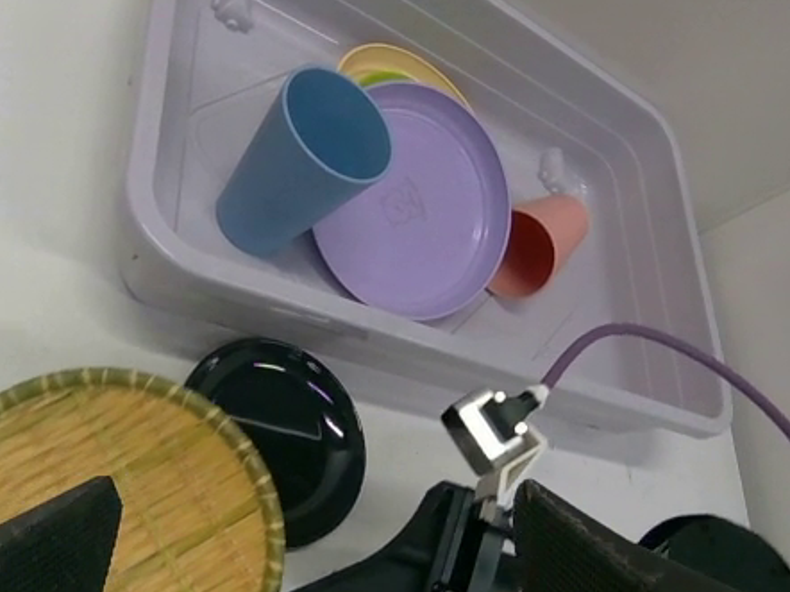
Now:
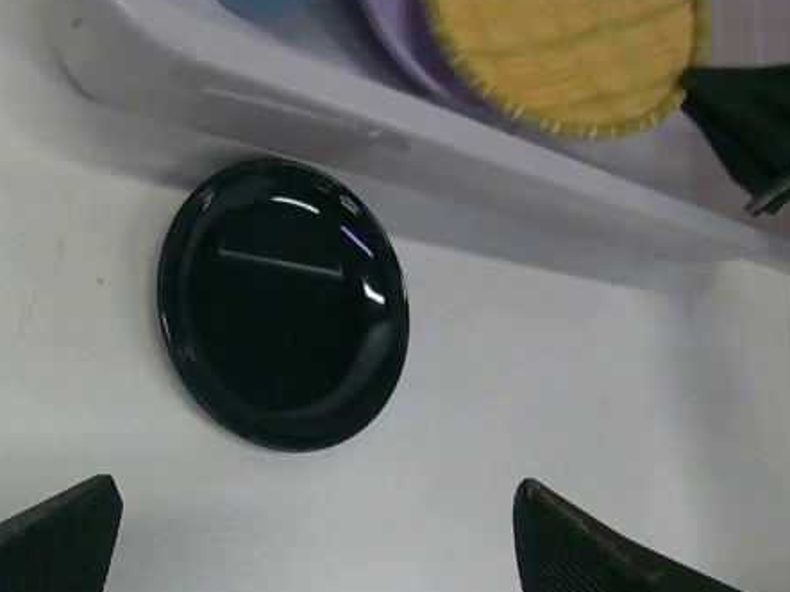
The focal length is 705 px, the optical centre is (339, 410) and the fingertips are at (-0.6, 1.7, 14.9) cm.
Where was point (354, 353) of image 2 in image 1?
[322, 470]
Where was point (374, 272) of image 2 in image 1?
[334, 414]
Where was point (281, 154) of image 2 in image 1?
[266, 337]
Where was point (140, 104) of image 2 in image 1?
[172, 306]
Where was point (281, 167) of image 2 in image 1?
[263, 344]
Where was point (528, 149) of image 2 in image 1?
[446, 337]
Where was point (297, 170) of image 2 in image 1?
[276, 346]
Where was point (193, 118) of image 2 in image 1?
[209, 316]
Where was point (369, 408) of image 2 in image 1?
[331, 513]
